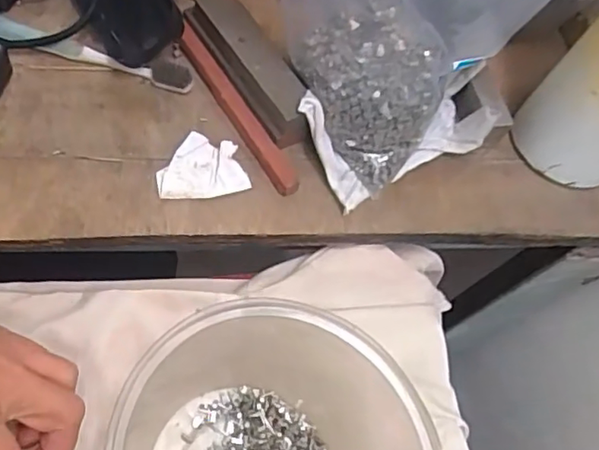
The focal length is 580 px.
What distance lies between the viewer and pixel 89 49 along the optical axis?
36.8cm

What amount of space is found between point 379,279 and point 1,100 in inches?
10.45

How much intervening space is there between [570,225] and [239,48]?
230 mm

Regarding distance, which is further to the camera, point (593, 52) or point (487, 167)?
point (487, 167)

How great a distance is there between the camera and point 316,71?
349 mm

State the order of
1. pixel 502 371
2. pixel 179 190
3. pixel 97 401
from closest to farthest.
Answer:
pixel 97 401
pixel 179 190
pixel 502 371

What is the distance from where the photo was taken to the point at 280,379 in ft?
1.09

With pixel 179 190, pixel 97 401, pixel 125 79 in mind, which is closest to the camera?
pixel 97 401

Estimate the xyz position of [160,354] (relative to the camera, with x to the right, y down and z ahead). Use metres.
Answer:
(-0.061, 0.057, 0.250)

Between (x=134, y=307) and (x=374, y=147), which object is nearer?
(x=134, y=307)

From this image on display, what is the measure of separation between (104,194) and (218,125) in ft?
0.28

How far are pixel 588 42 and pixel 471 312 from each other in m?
0.24

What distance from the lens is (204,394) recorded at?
322mm

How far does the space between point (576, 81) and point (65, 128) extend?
29.8 cm

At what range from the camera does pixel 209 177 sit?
1.135ft

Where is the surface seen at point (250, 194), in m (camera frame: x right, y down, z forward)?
(-0.031, -0.018, 0.353)

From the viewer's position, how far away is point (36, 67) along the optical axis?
361 millimetres

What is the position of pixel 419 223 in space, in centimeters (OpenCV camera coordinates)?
(6.9, -0.1, 36.6)

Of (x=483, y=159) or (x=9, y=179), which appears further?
(x=483, y=159)

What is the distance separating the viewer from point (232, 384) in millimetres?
329

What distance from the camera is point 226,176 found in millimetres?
351

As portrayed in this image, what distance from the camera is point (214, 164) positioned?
350 mm

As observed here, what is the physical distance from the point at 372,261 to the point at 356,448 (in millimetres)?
113
